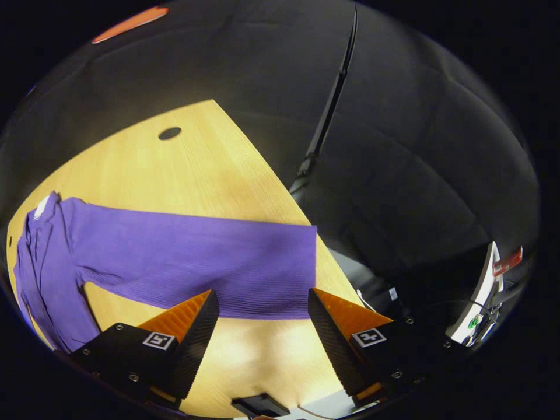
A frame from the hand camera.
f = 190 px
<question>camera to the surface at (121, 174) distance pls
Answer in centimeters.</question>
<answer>24.5</answer>
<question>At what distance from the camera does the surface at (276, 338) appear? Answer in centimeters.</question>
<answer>15.8</answer>
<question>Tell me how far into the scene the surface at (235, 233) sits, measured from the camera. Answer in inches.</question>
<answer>8.4</answer>
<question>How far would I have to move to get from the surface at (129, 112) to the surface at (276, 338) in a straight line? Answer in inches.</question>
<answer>23.4</answer>
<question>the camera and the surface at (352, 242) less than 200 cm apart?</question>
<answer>Yes</answer>
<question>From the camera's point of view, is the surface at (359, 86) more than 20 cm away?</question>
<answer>Yes</answer>
